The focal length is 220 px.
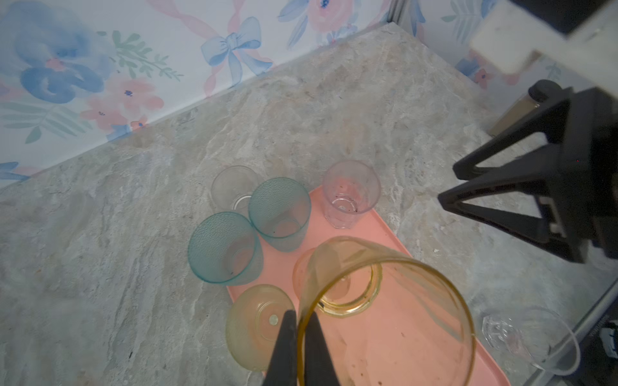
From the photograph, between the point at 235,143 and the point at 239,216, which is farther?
the point at 235,143

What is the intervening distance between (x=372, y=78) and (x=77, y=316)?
2.366ft

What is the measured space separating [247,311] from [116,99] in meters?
0.49

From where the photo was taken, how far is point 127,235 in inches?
15.09

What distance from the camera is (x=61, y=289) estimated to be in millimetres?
347

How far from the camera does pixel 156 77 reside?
1.499 feet

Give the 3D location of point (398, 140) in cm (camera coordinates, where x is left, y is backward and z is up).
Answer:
(-20.1, -46.4, 11.5)

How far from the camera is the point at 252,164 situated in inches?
17.44

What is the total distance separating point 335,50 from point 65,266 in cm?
72.3

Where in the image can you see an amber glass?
[418, 276]

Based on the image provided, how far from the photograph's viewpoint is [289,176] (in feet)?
1.41

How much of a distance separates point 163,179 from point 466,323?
1.616 feet

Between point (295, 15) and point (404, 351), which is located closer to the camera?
point (404, 351)

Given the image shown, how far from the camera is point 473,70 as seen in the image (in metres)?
0.57

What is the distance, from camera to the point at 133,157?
45.2 cm

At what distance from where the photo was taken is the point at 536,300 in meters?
0.33

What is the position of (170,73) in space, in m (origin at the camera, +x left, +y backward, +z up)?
(0.288, -0.467, 0.250)

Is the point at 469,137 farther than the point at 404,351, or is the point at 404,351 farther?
the point at 469,137
